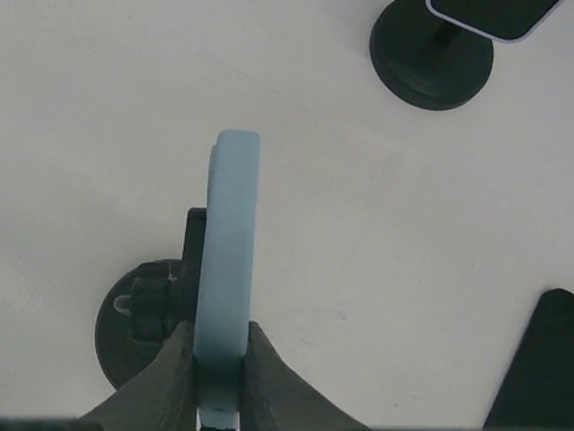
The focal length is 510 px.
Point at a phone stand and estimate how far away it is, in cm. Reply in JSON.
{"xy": [432, 63], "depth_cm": 44.2}
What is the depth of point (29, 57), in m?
0.416
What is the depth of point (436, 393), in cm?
40.1
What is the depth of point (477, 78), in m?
0.447
